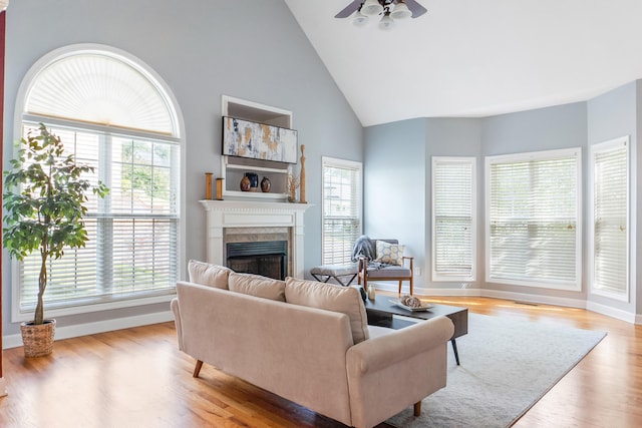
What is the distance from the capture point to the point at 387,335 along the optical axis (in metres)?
2.25

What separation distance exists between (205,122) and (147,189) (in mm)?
1099

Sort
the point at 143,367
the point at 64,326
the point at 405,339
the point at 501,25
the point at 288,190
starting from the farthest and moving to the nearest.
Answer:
the point at 288,190
the point at 501,25
the point at 64,326
the point at 143,367
the point at 405,339

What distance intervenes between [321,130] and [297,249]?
1969 mm

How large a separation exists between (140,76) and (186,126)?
0.71 meters

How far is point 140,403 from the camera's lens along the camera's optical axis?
2709mm

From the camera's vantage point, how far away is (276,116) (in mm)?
6273

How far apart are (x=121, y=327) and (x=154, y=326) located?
0.33 metres

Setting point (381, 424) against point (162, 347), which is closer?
point (381, 424)

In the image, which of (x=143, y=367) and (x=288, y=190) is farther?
(x=288, y=190)

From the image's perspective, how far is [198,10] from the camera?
201 inches

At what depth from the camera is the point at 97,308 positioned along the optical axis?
14.3 feet

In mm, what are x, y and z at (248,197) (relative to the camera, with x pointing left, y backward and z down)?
(996, -5762, -220)

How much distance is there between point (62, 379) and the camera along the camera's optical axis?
3100mm

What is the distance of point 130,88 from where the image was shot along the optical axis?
4.67 m

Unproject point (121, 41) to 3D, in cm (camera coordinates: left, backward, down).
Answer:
(211, -446, -183)

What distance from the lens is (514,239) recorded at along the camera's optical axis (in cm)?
641

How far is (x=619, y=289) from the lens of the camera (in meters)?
5.19

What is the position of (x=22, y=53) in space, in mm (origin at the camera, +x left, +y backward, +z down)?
(2732, -3850, -1469)

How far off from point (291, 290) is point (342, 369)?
60cm

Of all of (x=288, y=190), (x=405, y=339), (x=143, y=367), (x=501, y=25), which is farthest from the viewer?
(x=288, y=190)

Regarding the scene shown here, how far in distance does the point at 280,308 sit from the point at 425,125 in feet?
16.9
